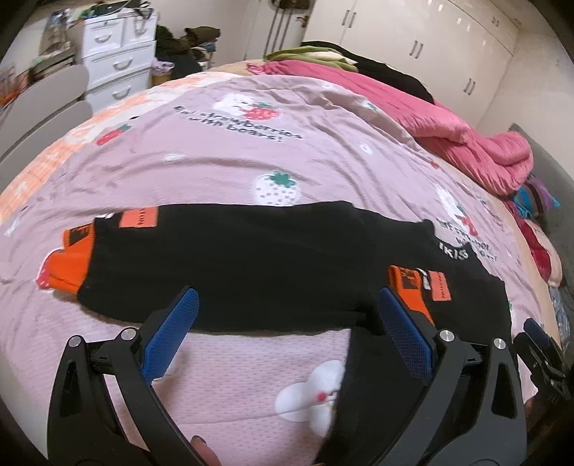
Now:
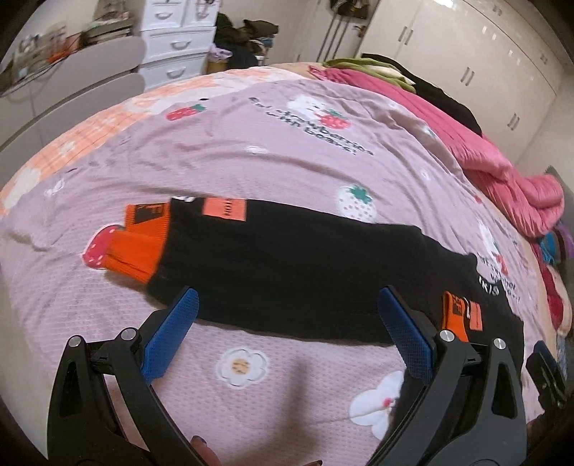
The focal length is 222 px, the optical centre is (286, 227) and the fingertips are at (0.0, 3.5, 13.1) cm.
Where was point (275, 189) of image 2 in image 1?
[188, 191]
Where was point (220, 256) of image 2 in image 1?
[132, 262]
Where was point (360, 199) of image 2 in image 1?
[281, 184]
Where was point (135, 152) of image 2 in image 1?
[71, 181]
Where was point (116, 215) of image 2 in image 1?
[58, 241]
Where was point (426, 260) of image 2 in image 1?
[362, 235]
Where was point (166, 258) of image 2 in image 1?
[91, 271]
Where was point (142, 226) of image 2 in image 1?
[74, 247]
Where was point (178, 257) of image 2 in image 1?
[102, 268]
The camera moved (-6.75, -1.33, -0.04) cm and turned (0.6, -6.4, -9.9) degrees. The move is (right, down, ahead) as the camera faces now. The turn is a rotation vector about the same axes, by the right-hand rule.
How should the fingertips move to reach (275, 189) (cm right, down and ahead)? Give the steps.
Same point in image 1: (188, 191)
Lens distortion: too large to triangulate
Estimated depth ≈ 25.5 cm
Right of the camera = (x − centre x) × depth ÷ focal length = (275 − 286) × 25.5 ÷ 222 = -1.3 cm
Down from the camera = (y − centre y) × depth ÷ focal length = (189 − 227) × 25.5 ÷ 222 = -4.4 cm
Offset = (right, down, depth) − fingertips = (-1.3, -4.4, 25.5) − (0.0, 3.5, 13.1) = (-1.3, -7.9, 12.4) cm
Would closing now pinch that exact spot? no
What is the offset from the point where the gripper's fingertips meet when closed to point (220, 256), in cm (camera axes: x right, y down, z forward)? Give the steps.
Same point in image 1: (132, 262)
Lens distortion: too large to triangulate
Estimated depth ≈ 17.6 cm
Right of the camera ≈ -5.5 cm
Down from the camera ≈ 2.3 cm
Offset = (right, down, depth) − fingertips = (-5.5, 2.3, 17.6) − (0.0, 3.5, 13.1) = (-5.5, -1.2, 4.5) cm
Would closing now pinch that exact spot? no
